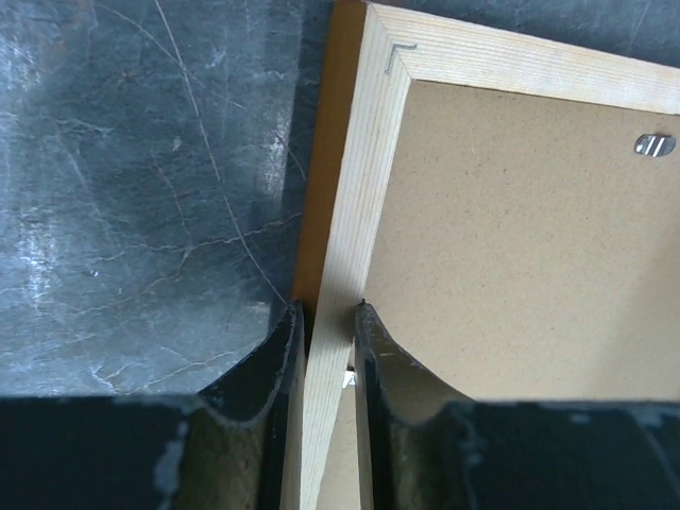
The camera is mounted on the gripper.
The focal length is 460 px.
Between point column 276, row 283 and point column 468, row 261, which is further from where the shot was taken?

point column 468, row 261

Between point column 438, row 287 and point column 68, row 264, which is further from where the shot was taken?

point column 438, row 287

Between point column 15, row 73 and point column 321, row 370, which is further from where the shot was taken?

point column 321, row 370

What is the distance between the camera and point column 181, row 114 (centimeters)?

approx. 11.4 centimeters

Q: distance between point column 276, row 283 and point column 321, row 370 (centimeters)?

approx. 3.3 centimeters

